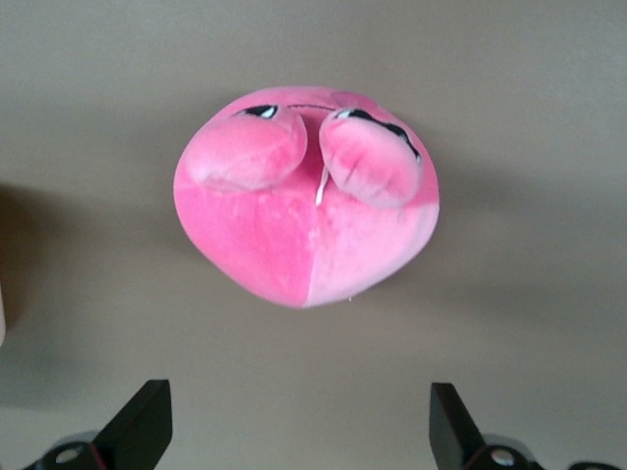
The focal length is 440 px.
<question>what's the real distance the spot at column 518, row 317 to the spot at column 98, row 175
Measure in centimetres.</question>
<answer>Estimated: 40.0 centimetres.</answer>
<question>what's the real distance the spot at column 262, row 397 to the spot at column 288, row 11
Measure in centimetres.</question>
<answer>Estimated: 35.8 centimetres.</answer>
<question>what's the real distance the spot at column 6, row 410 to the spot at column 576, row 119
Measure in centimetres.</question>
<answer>Estimated: 62.4 centimetres.</answer>
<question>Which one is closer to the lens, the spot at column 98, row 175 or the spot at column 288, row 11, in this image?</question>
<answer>That would be the spot at column 288, row 11.</answer>
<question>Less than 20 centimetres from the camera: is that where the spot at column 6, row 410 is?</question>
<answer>No.</answer>
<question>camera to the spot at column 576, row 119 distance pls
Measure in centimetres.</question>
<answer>34.4 centimetres, roughly.</answer>
